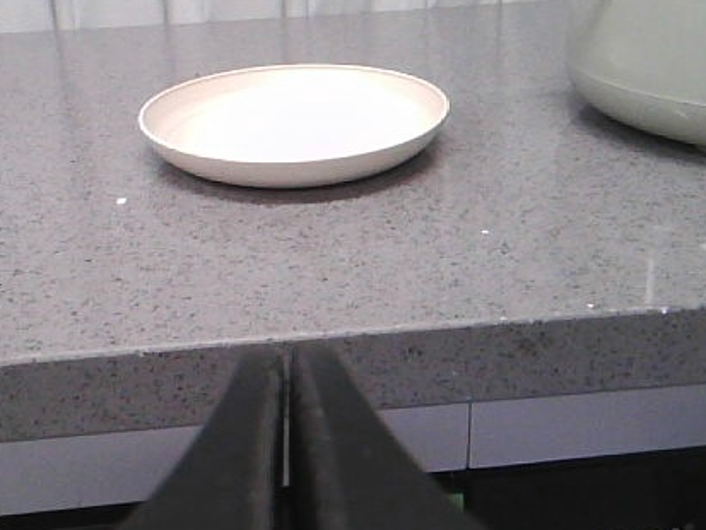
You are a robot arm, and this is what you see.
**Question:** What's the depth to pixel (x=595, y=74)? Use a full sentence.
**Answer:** Pixel (x=595, y=74) is at a depth of 533 mm.

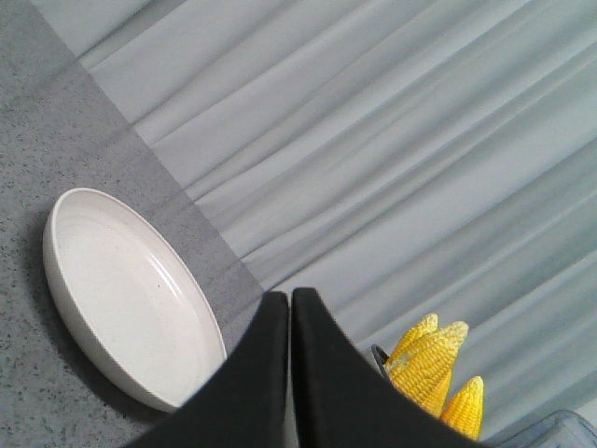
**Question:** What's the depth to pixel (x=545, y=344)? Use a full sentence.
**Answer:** Pixel (x=545, y=344) is at a depth of 952 mm.

